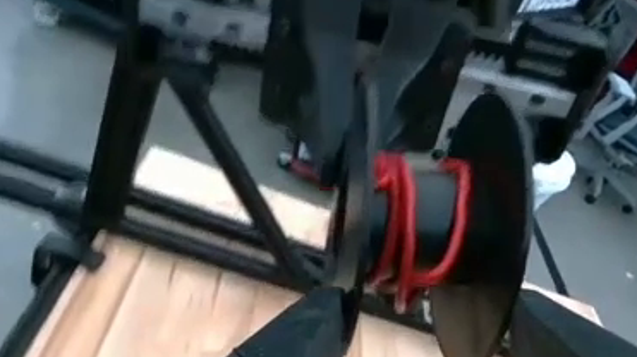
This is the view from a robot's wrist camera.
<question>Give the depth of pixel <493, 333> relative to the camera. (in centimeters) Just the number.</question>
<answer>10.1</answer>
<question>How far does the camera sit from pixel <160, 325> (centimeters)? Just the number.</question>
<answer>56.1</answer>
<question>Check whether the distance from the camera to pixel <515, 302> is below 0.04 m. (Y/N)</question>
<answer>N</answer>
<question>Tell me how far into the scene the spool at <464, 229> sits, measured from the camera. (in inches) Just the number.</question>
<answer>4.5</answer>
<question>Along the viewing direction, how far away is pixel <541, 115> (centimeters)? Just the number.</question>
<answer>22.2</answer>
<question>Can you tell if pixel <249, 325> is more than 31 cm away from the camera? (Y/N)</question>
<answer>Y</answer>
